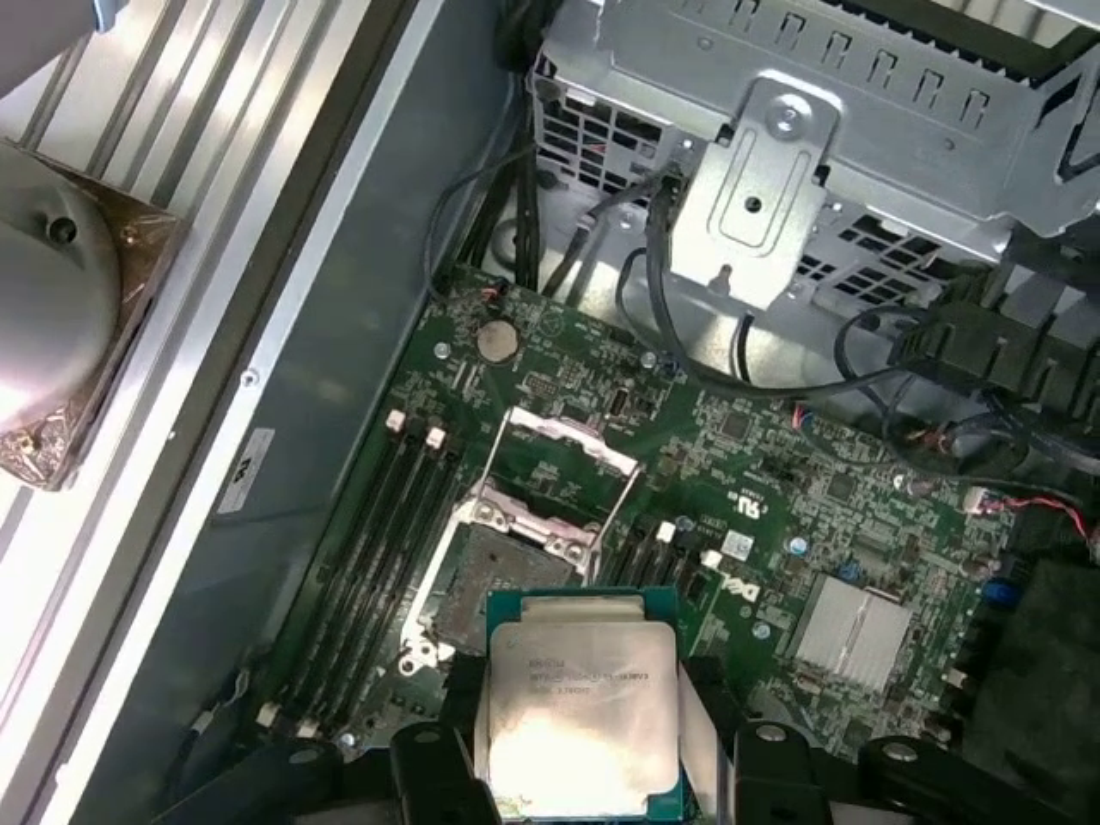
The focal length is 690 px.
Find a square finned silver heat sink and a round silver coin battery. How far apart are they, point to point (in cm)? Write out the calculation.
Square finned silver heat sink: at (855, 631), depth ≈ 31.5 cm
Round silver coin battery: at (499, 341), depth ≈ 32.8 cm
Gap across the image ≈ 21.5 cm
Depth gap = 32.8 − 31.5 = 1.3 cm
Total distance = √(gap across the image² + depth gap²) = √(21.5² + 1.3²) = 21.5 cm
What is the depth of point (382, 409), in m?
0.333
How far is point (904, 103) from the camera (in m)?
0.256
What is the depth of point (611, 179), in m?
0.328
